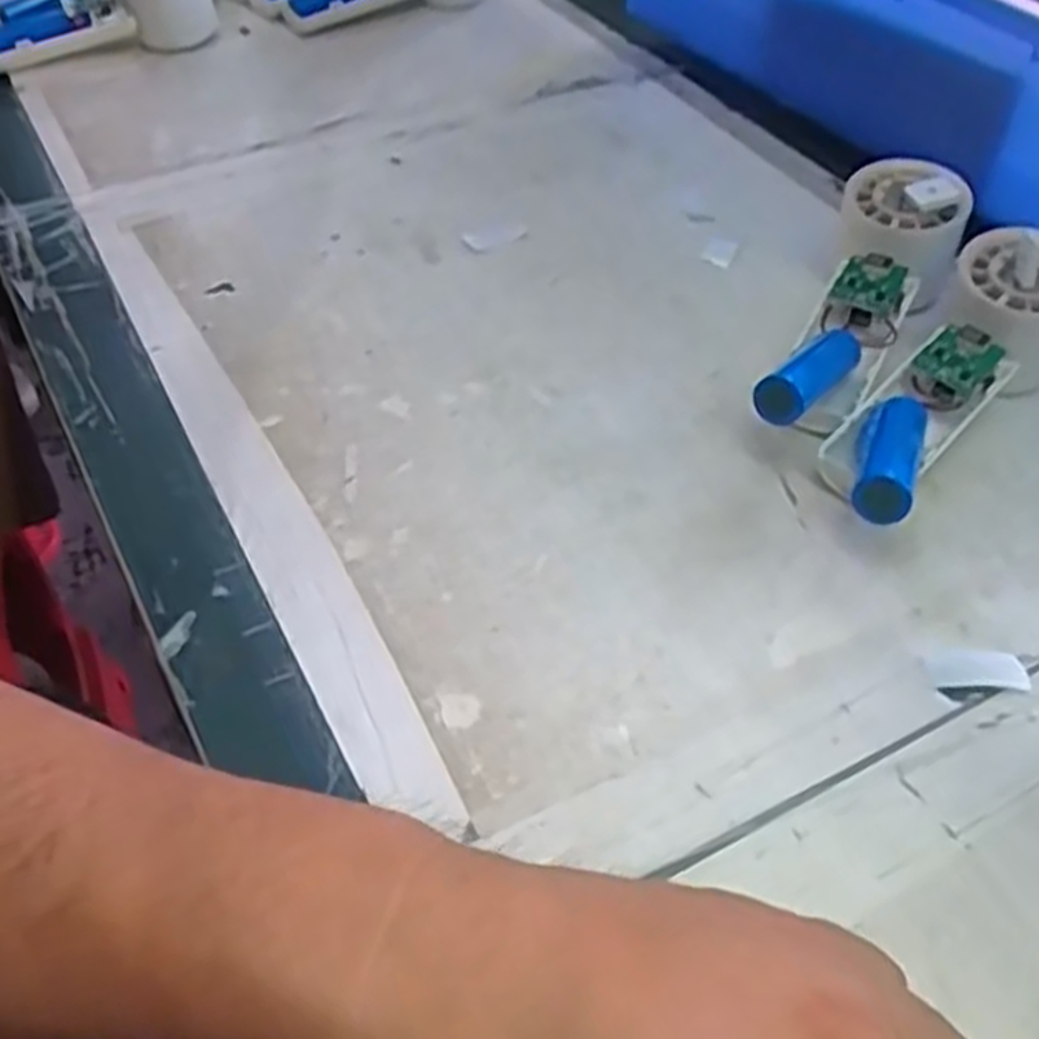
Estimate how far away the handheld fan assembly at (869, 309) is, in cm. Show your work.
Edges: (928, 161), (804, 430)
Real size ~ 13.3 cm
Apparent size = sqrt((928 - 804)**2 + (430 - 161)**2) = 296 px
Focal length ~ 1070 px
Distance from the camera = focal length * real size / apparent size = 1070 * 13.3 / 296 = 48.1 cm
